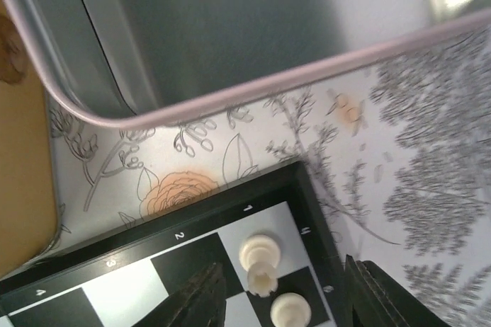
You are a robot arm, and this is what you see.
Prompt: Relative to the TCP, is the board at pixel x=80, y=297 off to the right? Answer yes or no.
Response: no

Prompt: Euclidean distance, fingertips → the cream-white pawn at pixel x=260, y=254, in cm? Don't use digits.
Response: four centimetres

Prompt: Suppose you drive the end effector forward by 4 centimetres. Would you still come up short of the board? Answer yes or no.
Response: no

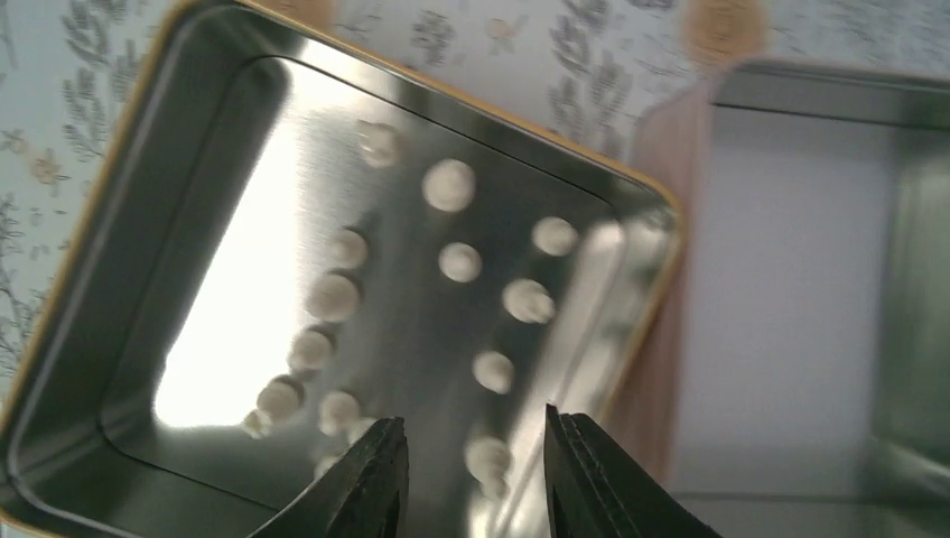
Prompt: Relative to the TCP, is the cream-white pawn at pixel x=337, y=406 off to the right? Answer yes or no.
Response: no

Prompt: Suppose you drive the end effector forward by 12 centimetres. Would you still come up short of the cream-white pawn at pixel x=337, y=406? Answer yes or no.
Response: no

